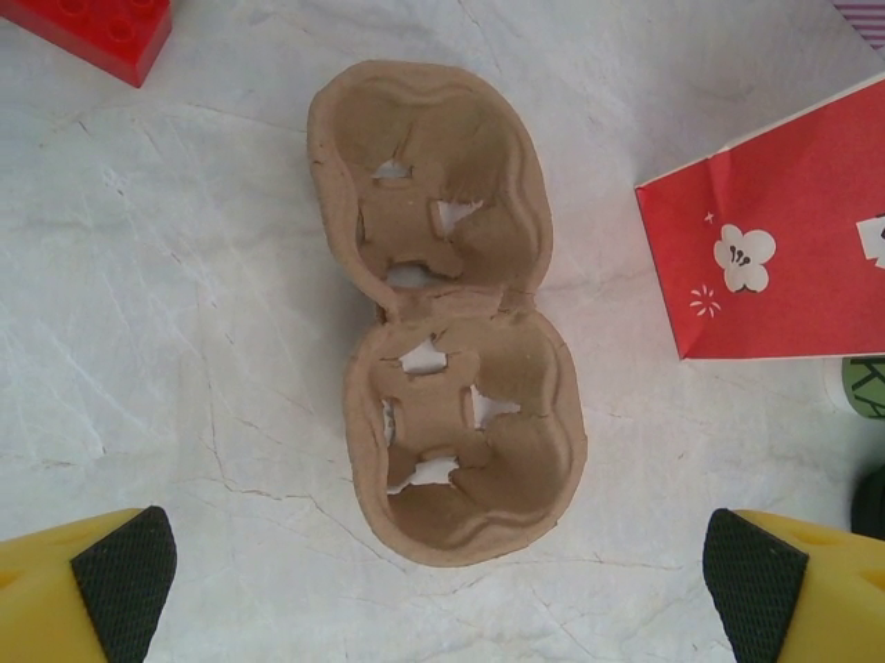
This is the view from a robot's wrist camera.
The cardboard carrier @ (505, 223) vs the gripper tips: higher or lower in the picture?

higher

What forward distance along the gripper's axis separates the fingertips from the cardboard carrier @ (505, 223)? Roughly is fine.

17 centimeters

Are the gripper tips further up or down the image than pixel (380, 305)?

down

